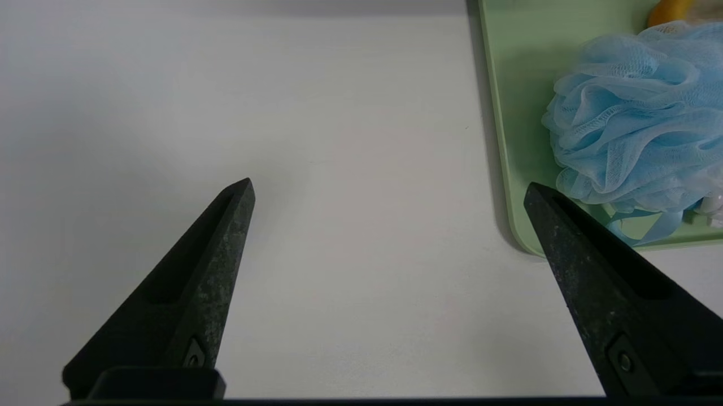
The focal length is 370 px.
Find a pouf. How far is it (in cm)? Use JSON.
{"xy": [632, 135], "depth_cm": 23.5}
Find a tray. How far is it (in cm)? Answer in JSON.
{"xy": [502, 141], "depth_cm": 30.4}
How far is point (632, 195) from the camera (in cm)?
25.3
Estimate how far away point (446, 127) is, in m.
0.311
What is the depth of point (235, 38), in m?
0.299
